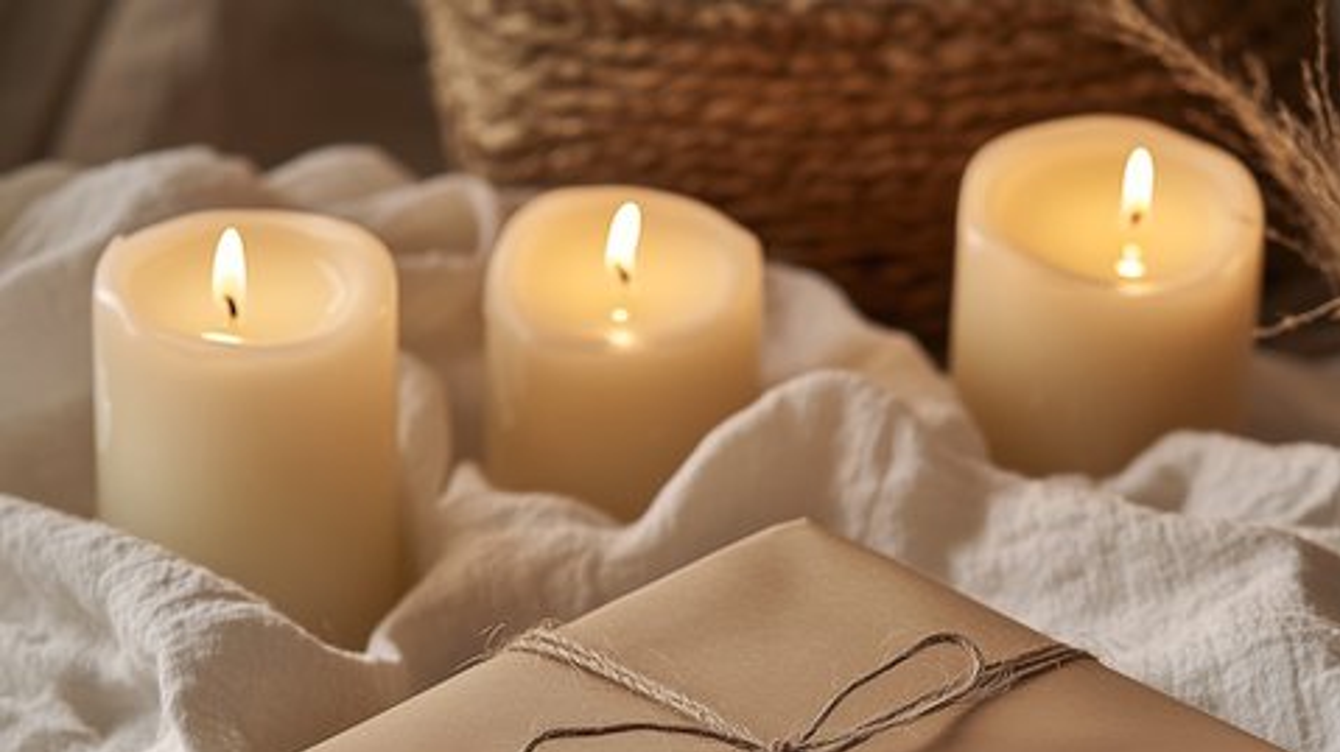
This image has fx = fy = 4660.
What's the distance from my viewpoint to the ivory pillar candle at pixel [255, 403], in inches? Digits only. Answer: 44
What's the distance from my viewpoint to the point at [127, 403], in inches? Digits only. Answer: 45
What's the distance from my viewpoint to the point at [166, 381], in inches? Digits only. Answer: 44
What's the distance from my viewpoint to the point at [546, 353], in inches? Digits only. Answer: 46
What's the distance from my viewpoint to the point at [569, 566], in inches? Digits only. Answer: 45
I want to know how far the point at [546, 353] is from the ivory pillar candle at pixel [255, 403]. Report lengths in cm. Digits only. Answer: 8
